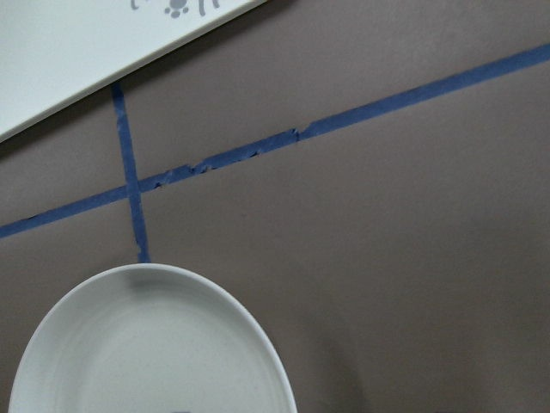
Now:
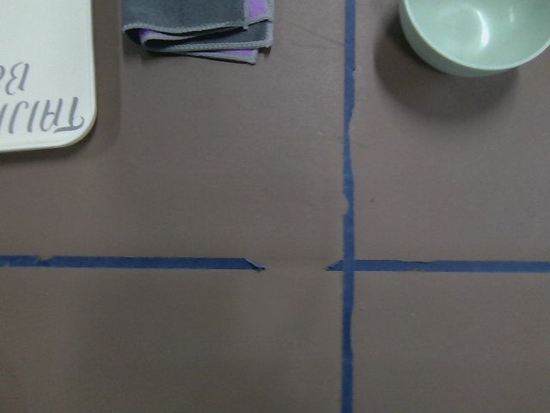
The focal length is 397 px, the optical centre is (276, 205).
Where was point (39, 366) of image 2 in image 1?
[339, 262]
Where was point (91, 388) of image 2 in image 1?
[420, 273]
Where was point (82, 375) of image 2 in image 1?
[402, 258]
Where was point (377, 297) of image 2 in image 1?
out of view
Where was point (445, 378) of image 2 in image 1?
out of view
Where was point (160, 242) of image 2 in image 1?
[448, 56]
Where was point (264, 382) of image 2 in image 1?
out of view
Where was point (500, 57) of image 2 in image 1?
out of view
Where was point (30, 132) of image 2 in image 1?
out of view
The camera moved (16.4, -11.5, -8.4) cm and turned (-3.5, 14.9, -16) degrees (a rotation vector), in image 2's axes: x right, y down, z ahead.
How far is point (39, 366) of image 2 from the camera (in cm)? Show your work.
Same point in image 1: (339, 262)
Lens distortion: small
With the camera's turn undone = (339, 262) rotated by (3.5, -14.9, 16) degrees = (222, 238)
Shift in x = 222 - 39 = 183 px
Pixels from centre = 222 - 276 = -54 px
Depth = (focal length · move right - pixels from centre · move ahead) / shift = (397 · 16.4 - (-54) · (-8.4)) / 183 = (6510.8 - 453.6) / 183 = 6057.2 / 183 = 33.1 cm
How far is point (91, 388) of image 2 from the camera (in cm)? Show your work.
Same point in image 1: (420, 273)
Lens distortion: small
With the camera's turn undone = (420, 273) rotated by (3.5, -14.9, 16) degrees = (292, 267)
Shift in x = 292 - 91 = 201 px
Pixels from centre = 292 - 276 = 16 px
Depth = (focal length · move right - pixels from centre · move ahead) / shift = (397 · 16.4 - 16 · (-8.4)) / 201 = (6510.8 - (-134.4)) / 201 = 6645.2 / 201 = 33.1 cm
